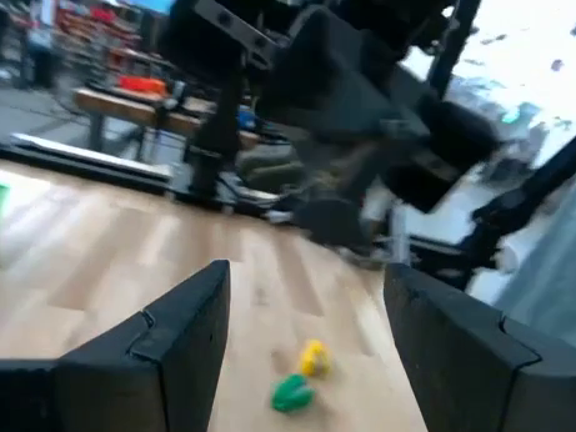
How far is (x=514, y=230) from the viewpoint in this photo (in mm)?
926

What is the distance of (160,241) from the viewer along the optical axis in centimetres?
58.4

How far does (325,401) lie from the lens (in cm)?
37.3

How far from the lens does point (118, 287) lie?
44.8 cm

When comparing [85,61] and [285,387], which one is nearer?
[285,387]

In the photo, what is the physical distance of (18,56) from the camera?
4.000m

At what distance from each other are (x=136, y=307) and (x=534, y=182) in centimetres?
83.6

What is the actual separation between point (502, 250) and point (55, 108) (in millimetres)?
4189

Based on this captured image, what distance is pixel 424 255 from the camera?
949 mm

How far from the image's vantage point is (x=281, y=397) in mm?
342

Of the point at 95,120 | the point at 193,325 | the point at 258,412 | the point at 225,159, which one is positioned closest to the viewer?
the point at 193,325

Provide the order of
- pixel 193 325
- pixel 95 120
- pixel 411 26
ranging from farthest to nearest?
pixel 95 120 → pixel 411 26 → pixel 193 325

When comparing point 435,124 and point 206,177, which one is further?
point 206,177

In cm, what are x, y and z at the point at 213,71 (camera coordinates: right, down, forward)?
(-3.8, -7.3, 20.4)

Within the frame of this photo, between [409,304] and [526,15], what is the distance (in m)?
4.551

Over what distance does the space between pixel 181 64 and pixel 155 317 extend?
0.538ft

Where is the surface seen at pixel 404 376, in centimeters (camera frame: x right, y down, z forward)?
(12.5, 17.3, 43.9)

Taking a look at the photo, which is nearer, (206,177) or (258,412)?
(258,412)

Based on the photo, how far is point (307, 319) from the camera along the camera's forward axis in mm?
497

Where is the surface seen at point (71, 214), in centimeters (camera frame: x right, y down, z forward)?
(-32.3, -0.3, 58.9)

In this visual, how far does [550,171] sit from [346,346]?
2.167 feet

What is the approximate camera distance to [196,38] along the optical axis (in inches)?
7.68

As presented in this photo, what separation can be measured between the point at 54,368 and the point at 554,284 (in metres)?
3.417
